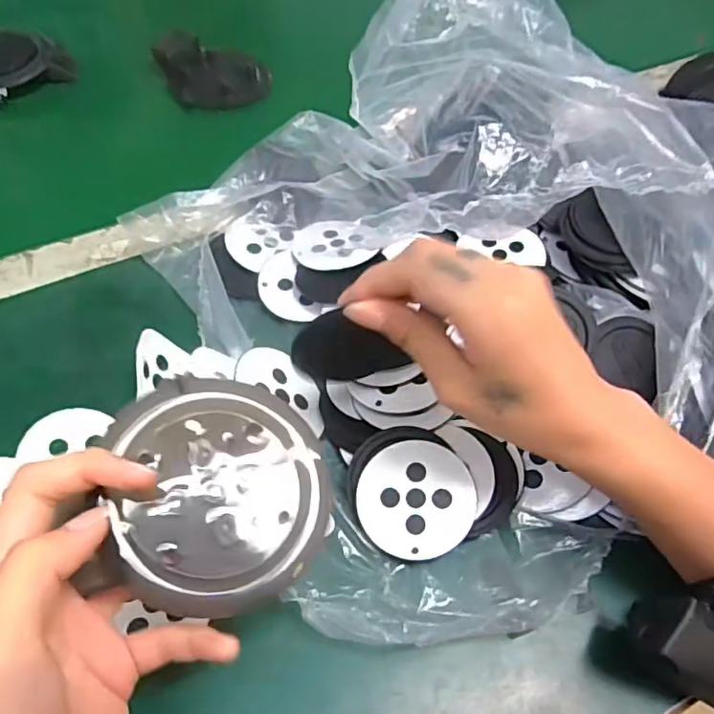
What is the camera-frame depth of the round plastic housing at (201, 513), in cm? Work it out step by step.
Opposite edges: (102, 499), (331, 497)
Physical span parallel to the image plane ~ 9.1 cm
Apparent span = sqrt((331 - 102)**2 + (499 - 497)**2) = 229 px
Focal length ~ 580 px
Depth = focal length * physical span / apparent span = 580 * 9.1 / 229 = 23.0 cm
